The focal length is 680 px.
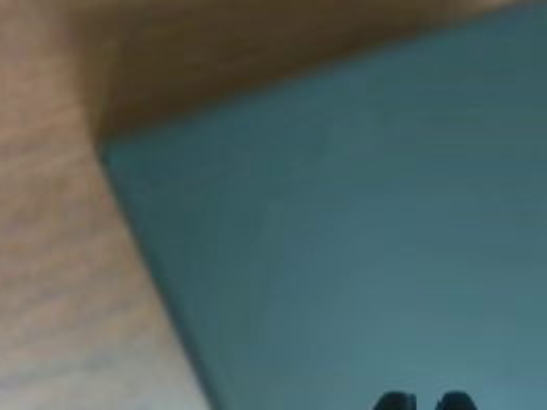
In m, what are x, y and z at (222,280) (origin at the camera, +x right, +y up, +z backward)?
(-0.016, -0.026, -0.246)

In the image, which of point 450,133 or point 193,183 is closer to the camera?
point 193,183

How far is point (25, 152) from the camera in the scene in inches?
12.34

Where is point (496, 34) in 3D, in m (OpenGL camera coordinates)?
(0.094, 0.073, -0.272)

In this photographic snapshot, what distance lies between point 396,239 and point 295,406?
0.073 metres

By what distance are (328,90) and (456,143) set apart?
5.8 cm

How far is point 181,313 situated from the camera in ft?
0.798

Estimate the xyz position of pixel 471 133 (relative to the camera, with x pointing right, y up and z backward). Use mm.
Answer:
(82, 30, -269)

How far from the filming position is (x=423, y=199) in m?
0.264

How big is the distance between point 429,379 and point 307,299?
0.205 ft

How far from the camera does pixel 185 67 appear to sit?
32.9cm

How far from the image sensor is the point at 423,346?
26.5 cm

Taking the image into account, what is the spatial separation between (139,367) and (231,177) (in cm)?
12.4

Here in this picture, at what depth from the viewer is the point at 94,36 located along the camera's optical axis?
0.318 metres

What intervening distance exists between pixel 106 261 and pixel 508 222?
0.586 feet

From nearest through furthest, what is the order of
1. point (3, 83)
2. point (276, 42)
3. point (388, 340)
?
point (388, 340) → point (3, 83) → point (276, 42)

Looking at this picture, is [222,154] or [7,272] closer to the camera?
[222,154]

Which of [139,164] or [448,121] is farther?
[448,121]

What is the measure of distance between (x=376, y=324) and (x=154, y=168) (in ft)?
0.327

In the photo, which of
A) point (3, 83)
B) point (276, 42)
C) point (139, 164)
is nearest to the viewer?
point (139, 164)

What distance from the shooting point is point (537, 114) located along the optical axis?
0.908 feet

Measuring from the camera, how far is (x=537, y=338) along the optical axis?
277 mm

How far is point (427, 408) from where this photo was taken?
266mm
